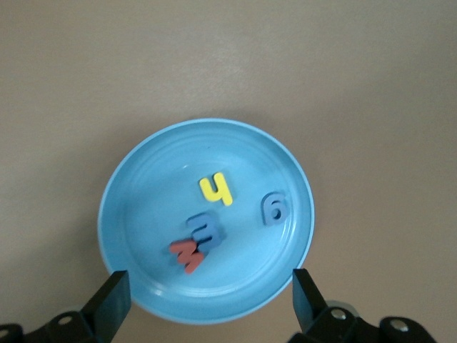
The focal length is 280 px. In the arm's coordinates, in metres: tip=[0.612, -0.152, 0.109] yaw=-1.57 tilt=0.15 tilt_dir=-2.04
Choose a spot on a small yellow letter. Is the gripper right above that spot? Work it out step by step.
Small yellow letter: at (223, 193)
Where the gripper would land: (203, 214)
Offset right in the picture ≈ 0.020 m
Offset up in the picture ≈ 0.020 m
Picture right, in the arm's axes = (cos(yaw), sin(yaw)) = (cos(-1.57), sin(-1.57)) = (0.001, -1.000)
Picture up, in the arm's axes = (-sin(yaw), cos(yaw)) = (1.000, 0.001)
Move = offset right · picture right + offset up · picture up = 0.020 · (0.001, -1.000) + 0.020 · (1.000, 0.001) = (0.020, -0.020) m
Target = tip + move = (0.612, -0.152) + (0.020, -0.020) = (0.632, -0.172) m
Length of the move = √(0.020² + (-0.020)²) = 0.028 m
Lined up (within 0.02 m)? 0.028 ≥ 0.02, so no
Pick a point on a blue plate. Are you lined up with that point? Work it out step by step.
Blue plate: at (153, 194)
Where the gripper would land: (203, 214)
Offset right in the picture ≈ -0.047 m
Offset up in the picture ≈ 0.021 m
Picture right, in the arm's axes = (cos(yaw), sin(yaw)) = (cos(-1.57), sin(-1.57)) = (0.001, -1.000)
Picture up, in the arm's axes = (-sin(yaw), cos(yaw)) = (1.000, 0.001)
Move = offset right · picture right + offset up · picture up = -0.047 · (0.001, -1.000) + 0.021 · (1.000, 0.001) = (0.021, 0.047) m
Target = tip + move = (0.612, -0.152) + (0.021, 0.047) = (0.633, -0.105) m
Length of the move = √(0.021² + 0.047²) = 0.051 m
Lined up (within 0.02 m)? 0.051 ≥ 0.02, so no
